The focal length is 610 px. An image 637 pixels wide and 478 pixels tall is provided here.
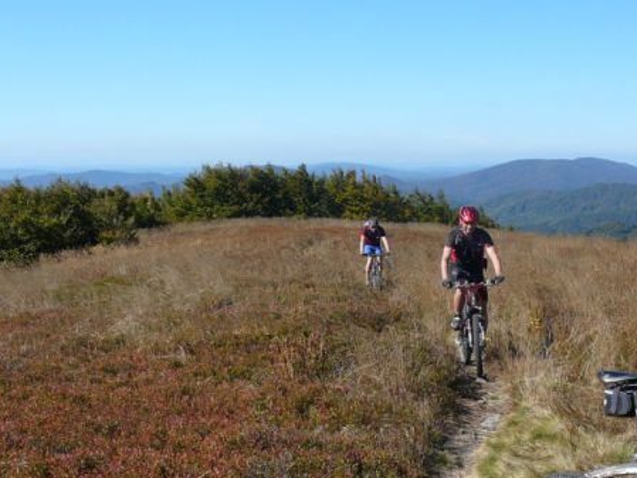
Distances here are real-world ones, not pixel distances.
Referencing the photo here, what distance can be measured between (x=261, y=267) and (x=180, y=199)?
4937 cm

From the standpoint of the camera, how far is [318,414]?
675 centimetres

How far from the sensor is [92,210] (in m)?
30.8

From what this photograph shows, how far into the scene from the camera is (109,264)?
64.5 feet

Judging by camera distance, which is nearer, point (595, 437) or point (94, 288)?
point (595, 437)

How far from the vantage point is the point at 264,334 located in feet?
31.6

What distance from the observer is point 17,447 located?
230 inches

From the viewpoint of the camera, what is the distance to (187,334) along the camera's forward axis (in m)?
9.82

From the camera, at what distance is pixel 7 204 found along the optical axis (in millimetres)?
27538

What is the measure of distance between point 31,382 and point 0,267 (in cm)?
1720

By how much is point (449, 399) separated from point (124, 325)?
5.96 metres

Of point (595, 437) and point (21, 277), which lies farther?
point (21, 277)

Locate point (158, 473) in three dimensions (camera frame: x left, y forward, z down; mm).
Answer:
(1386, 5320, 2025)

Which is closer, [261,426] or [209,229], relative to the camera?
[261,426]

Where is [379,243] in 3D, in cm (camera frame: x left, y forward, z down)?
(-158, 1584, 11)

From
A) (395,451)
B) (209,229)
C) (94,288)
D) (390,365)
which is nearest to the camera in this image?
(395,451)

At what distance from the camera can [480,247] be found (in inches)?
370

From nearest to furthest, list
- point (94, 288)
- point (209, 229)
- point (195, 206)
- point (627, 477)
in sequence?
point (627, 477) → point (94, 288) → point (209, 229) → point (195, 206)

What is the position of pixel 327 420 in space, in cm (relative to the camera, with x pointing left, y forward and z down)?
(-9, 664, 197)

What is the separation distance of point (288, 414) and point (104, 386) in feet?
8.54

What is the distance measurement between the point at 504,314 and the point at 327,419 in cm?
556

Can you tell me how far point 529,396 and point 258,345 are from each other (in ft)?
12.9

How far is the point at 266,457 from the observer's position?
556cm
